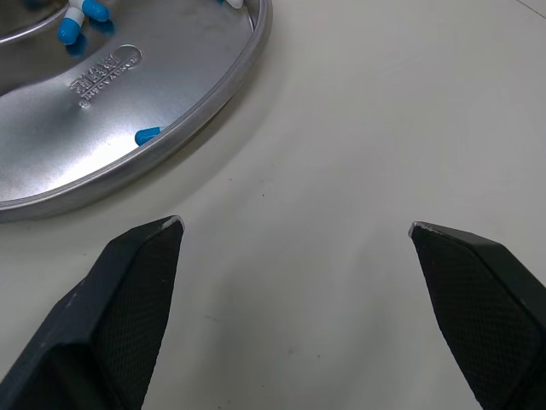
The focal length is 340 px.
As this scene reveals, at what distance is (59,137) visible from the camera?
13.7cm

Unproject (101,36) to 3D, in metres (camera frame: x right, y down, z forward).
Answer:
(-0.082, -0.081, 0.157)

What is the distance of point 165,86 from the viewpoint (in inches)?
5.95

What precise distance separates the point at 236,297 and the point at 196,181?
50mm

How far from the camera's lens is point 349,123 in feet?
0.51

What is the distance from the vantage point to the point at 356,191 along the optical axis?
14.2 cm

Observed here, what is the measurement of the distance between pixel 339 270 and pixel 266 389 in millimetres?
48

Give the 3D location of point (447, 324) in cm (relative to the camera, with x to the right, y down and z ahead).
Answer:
(4.3, 2.9, 8.3)

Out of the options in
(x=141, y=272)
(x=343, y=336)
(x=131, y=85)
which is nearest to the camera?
(x=141, y=272)

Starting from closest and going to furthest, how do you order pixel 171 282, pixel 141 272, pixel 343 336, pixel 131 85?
pixel 141 272 → pixel 171 282 → pixel 343 336 → pixel 131 85

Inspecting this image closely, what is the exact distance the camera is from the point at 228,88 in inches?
5.10

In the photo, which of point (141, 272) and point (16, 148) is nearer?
point (141, 272)

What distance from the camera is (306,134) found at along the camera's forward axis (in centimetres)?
15.0

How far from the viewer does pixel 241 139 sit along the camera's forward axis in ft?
0.48

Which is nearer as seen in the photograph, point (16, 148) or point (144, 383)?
point (144, 383)

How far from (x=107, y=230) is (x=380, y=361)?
10.9cm

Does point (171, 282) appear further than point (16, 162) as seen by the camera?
No

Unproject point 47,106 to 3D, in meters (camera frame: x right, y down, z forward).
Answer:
(-0.097, -0.043, 0.141)

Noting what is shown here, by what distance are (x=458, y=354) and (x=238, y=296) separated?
0.07 metres

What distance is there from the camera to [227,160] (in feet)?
0.46

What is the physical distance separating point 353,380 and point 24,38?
0.20 metres

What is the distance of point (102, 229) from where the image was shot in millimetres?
125

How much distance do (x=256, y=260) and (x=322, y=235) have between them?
0.03m
